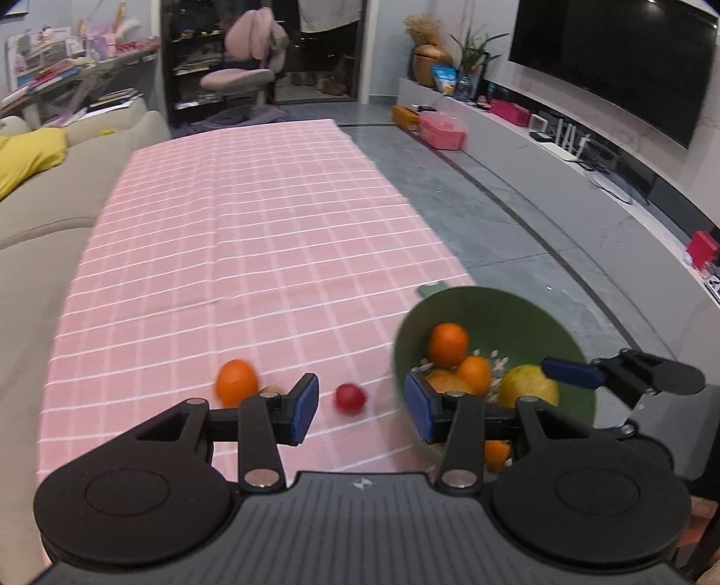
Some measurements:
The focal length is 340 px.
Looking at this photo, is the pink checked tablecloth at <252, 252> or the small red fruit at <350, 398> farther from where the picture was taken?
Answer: pink checked tablecloth
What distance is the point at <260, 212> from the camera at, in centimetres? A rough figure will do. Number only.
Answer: 53
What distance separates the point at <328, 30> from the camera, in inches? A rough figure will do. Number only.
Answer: 102
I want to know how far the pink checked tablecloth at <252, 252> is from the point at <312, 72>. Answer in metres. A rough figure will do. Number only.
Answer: 3.74
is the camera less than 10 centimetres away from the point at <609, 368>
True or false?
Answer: false
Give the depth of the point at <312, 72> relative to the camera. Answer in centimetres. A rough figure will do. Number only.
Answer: 316
